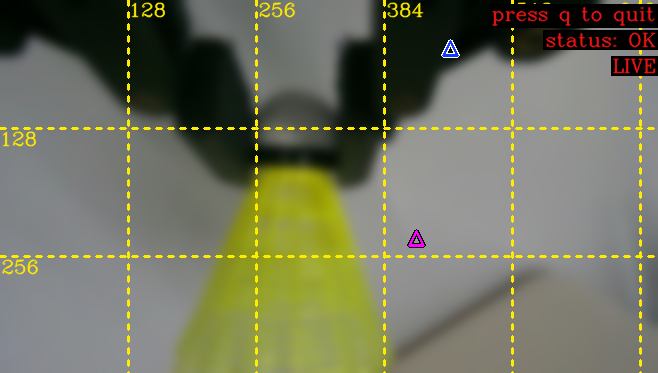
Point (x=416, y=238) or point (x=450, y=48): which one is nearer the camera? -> point (x=450, y=48)
